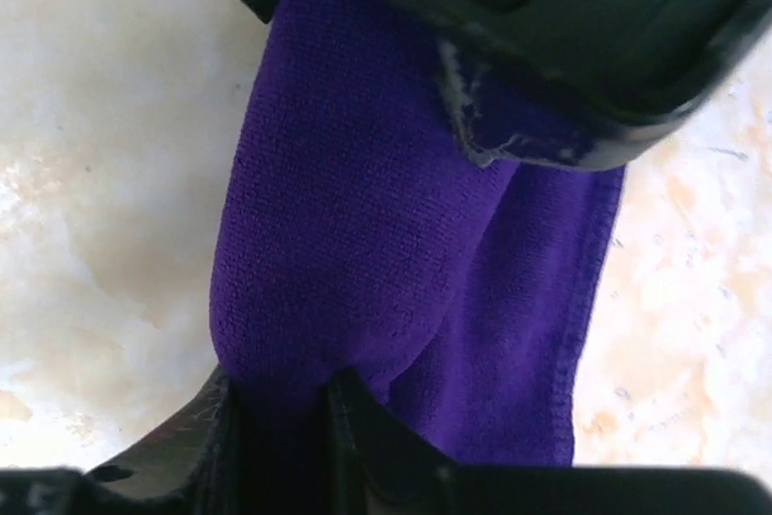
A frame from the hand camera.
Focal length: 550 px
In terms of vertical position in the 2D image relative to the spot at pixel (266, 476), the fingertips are further up.
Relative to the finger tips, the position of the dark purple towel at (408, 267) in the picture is higher.
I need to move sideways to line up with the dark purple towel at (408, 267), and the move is 2.6 cm right.
